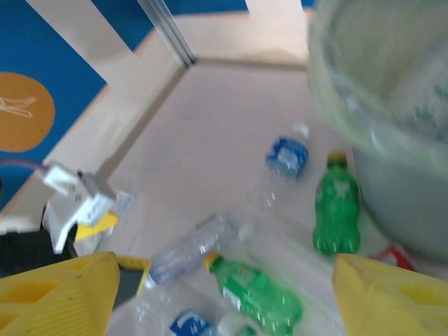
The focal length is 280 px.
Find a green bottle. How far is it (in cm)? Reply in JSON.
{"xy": [274, 307], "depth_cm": 35.1}
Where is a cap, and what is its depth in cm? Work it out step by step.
Position in the image: (212, 255)
Opposite edges: (205, 266), (216, 252)
Size in pixels = sqrt((216 - 205)^2 + (266 - 252)^2) = 18 px
Real size ≈ 2.7 cm
Depth = focal length * real size / size in pixels = 280 * 2.7 / 18 = 42.0 cm
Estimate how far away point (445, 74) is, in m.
0.288
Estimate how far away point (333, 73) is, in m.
0.192
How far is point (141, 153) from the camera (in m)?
0.698
